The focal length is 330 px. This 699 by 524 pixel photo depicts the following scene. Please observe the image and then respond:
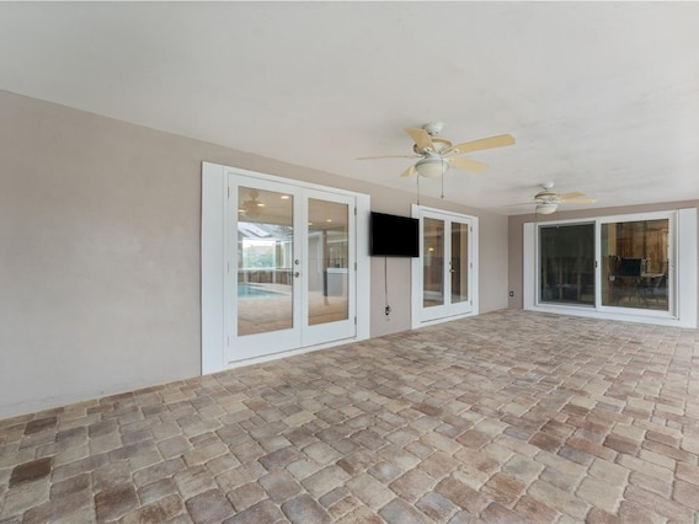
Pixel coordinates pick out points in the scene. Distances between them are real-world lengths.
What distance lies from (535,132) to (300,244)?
2.82 m

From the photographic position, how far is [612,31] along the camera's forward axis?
1.73 m

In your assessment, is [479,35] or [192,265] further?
[192,265]

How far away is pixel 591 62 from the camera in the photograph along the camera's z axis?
2.00 meters

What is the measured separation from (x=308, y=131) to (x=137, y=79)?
4.48 feet

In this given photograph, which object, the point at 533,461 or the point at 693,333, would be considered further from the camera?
the point at 693,333

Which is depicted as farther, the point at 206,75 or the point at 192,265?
the point at 192,265

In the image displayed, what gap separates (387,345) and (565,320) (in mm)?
4238

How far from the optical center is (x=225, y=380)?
3273 millimetres

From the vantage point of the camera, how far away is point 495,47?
1.87 m

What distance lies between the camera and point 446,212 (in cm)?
646

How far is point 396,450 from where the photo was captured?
2.08 meters

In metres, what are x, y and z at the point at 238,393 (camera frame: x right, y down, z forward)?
(-1.01, 1.19, 2.97)

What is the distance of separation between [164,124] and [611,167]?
16.9 feet

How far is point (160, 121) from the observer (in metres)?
2.92

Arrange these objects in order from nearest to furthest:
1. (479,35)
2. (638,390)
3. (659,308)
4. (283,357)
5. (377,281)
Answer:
(479,35) → (638,390) → (283,357) → (377,281) → (659,308)

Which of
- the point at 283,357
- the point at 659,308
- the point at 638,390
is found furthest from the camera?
the point at 659,308

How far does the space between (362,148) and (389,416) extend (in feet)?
8.59

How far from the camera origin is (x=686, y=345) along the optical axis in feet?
15.3

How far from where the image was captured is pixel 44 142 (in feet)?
8.47

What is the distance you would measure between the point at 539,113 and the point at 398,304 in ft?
11.4

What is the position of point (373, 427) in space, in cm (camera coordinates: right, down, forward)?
(17, 120, 236)

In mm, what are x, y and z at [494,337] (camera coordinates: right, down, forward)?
(2255, 1181, 5093)
